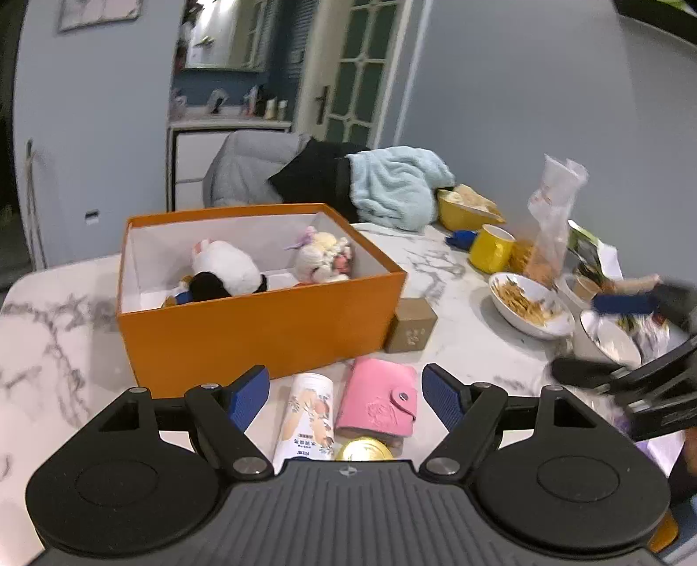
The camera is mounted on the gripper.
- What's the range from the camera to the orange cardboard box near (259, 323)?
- 28.7 cm.
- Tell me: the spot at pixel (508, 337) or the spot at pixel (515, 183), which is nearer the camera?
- The spot at pixel (508, 337).
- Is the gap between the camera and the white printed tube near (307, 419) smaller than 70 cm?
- Yep.
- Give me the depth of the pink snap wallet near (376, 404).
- 31.7 cm.
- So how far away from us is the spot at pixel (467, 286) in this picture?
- 62.0 cm.
